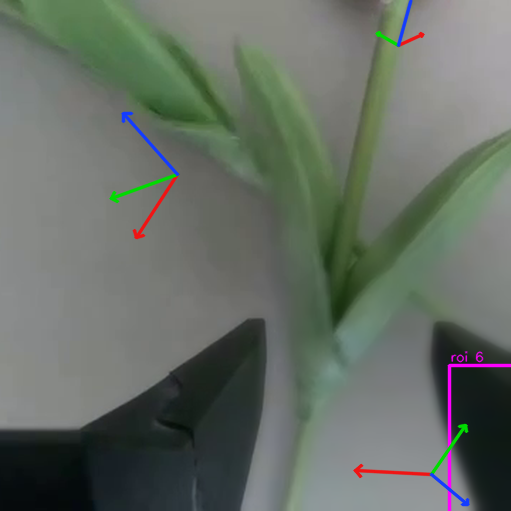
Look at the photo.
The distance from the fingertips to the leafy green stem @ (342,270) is 0.6 inches.
